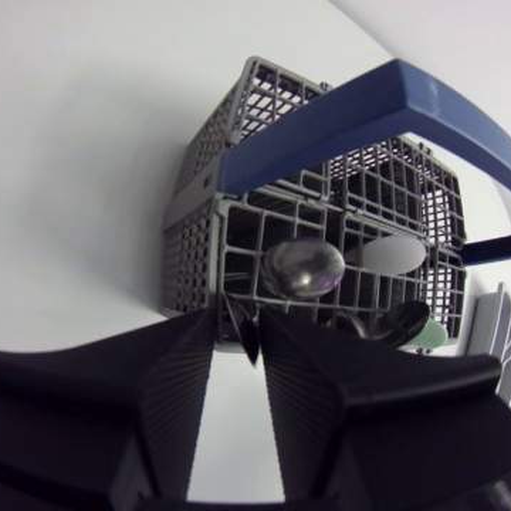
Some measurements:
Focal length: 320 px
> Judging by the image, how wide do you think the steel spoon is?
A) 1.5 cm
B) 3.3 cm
B
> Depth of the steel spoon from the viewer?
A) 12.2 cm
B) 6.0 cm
A
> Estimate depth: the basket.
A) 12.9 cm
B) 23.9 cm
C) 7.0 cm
A
